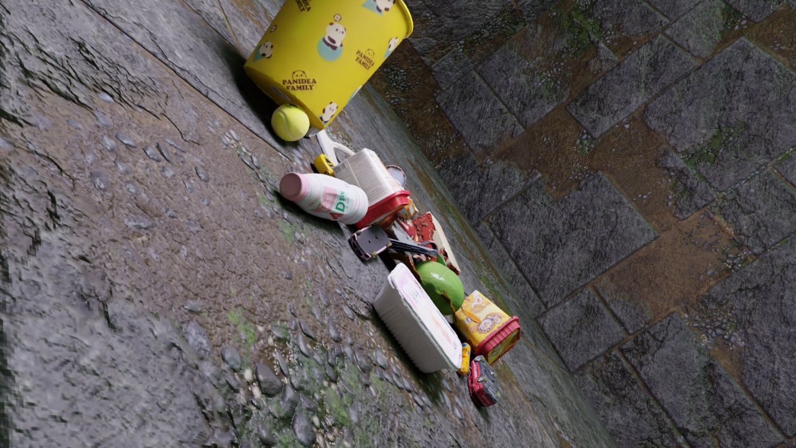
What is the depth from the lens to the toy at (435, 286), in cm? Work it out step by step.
Edges: (394, 253), (453, 322)
True size across the view: about 17.8 cm
Size in pixels = sqrt((453 - 394)^2 + (322 - 253)^2) = 91 px
Focal length: about 570 px
Depth = focal length * true size / size in pixels = 570 * 17.8 / 91 = 111.5 cm
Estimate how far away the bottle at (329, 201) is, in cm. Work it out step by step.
Edges: (279, 185), (368, 207)
True size across the view: about 14.4 cm
Size in pixels = sqrt((368 - 279)^2 + (207 - 185)^2) = 92 px
Depth = focal length * true size / size in pixels = 570 * 14.4 / 92 = 89.2 cm
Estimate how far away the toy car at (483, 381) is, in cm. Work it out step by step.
Edges: (476, 356), (488, 406)
True size across the view: about 9.5 cm
Size in pixels = sqrt((488 - 476)^2 + (406 - 356)^2) = 51 px
Depth = focal length * true size / size in pixels = 570 * 9.5 / 51 = 106.2 cm
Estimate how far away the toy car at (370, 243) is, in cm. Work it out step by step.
Edges: (354, 252), (384, 231)
True size across the view: about 6.6 cm
Size in pixels = sqrt((384 - 354)^2 + (252 - 231)^2) = 37 px
Depth = focal length * true size / size in pixels = 570 * 6.6 / 37 = 101.7 cm
